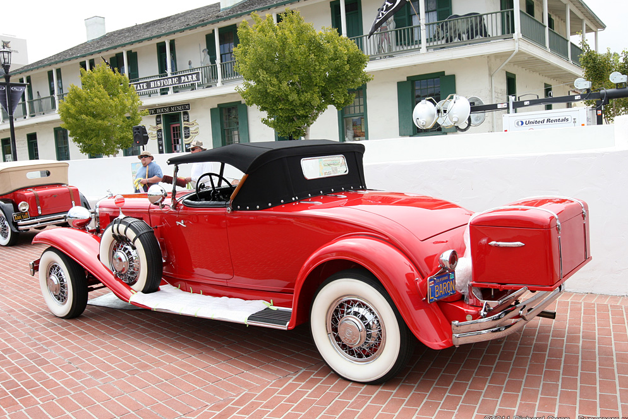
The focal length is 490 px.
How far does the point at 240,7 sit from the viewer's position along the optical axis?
71.5 ft

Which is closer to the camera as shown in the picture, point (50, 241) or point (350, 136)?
point (50, 241)

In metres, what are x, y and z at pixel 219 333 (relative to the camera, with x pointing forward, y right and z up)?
(4.70, -0.90, -1.18)

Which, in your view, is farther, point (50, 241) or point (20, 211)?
point (20, 211)

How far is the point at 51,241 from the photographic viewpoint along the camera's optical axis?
5.20m

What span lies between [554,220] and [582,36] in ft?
78.5

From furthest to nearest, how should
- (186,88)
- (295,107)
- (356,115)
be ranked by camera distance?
(186,88) → (356,115) → (295,107)

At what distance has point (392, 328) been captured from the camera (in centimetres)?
322

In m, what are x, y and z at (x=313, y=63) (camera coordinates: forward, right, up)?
(13.42, -0.03, 3.98)

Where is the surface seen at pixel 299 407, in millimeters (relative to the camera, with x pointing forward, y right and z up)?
(3199, -97, -1289)

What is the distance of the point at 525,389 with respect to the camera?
10.7ft

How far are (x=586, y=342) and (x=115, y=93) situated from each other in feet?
69.8

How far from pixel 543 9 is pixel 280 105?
1200cm

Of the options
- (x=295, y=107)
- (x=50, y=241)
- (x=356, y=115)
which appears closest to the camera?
(x=50, y=241)

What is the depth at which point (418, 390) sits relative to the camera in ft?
10.9

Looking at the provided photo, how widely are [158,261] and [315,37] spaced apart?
34.0ft

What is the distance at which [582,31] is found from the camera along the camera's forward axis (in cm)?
2312

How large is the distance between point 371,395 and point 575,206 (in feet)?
6.21

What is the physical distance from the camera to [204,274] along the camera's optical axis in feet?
15.0

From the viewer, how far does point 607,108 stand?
22654 millimetres

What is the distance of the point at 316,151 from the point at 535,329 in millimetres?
2505

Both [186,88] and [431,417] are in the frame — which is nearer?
[431,417]

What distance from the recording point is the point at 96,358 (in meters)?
4.21
